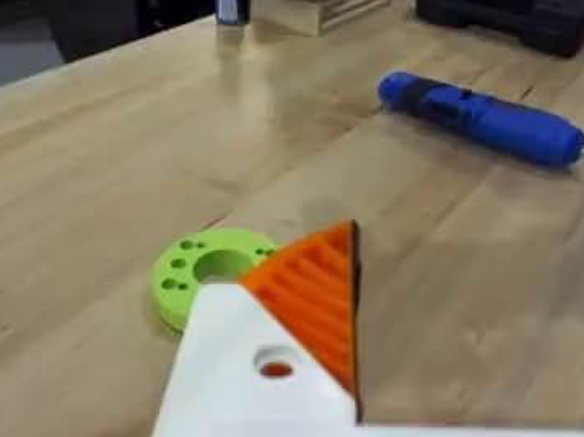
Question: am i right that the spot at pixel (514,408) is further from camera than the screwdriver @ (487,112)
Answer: Nope.

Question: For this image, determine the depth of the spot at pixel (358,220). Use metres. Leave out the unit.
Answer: 0.466

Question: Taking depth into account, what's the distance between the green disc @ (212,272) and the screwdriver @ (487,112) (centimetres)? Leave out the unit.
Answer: 29.8

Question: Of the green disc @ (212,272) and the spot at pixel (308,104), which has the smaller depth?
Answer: green disc @ (212,272)

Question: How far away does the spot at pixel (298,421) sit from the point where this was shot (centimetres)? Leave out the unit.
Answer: 9.6

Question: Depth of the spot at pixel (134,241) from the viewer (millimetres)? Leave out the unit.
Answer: 444

